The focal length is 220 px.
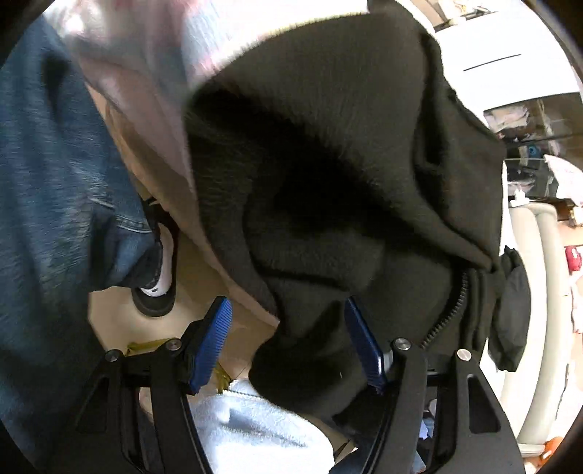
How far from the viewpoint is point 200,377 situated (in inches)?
2.58

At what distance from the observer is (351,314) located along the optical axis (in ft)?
0.32

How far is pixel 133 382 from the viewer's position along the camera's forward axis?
0.183 feet

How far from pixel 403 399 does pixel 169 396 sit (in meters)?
0.07

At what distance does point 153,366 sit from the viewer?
0.06m

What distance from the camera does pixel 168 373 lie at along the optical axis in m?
0.06

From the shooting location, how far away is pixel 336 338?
0.369ft

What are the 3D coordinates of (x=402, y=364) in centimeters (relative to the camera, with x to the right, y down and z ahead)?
(4.0, 4.4, 6.2)

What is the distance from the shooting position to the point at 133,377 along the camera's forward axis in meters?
0.06

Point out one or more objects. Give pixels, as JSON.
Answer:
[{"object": "black fleece jacket", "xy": [339, 175]}, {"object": "beige floor", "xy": [117, 317]}, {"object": "dark-soled shoe", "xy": [157, 288]}]

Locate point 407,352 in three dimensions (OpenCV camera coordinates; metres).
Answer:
(0.044, 0.041, 0.066)

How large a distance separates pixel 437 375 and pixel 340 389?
0.227 feet

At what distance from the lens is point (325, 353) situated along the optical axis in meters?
0.11
